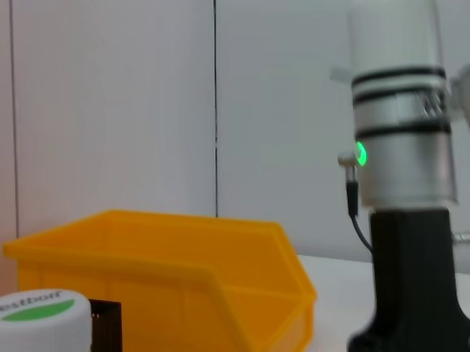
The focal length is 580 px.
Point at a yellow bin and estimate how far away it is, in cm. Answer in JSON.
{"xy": [199, 284], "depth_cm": 40.0}
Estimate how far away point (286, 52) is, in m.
0.87
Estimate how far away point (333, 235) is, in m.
0.85
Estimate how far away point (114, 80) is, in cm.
68.4
